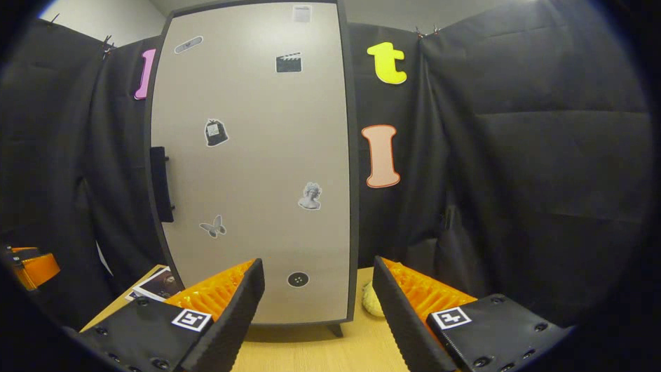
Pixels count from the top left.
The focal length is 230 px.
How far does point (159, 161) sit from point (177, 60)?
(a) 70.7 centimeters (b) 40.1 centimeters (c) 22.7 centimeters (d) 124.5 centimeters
(c)
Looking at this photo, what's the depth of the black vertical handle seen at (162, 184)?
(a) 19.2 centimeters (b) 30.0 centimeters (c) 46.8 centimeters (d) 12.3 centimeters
(b)
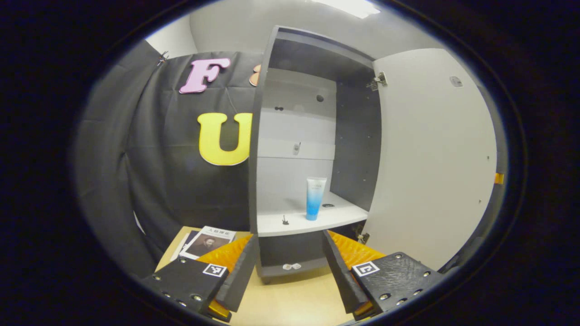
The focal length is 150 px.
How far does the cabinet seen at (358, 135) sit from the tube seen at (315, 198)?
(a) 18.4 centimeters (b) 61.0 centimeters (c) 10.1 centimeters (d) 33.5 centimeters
(d)
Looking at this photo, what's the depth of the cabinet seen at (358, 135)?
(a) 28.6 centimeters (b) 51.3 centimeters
(b)
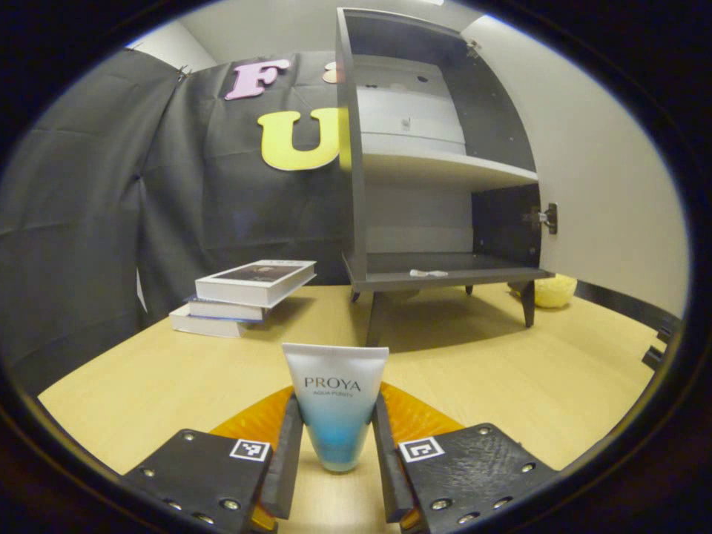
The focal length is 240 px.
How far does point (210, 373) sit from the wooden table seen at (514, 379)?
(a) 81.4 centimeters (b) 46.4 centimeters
(b)
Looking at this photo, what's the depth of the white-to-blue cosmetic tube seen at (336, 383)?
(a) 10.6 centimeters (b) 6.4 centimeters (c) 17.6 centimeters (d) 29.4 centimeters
(a)
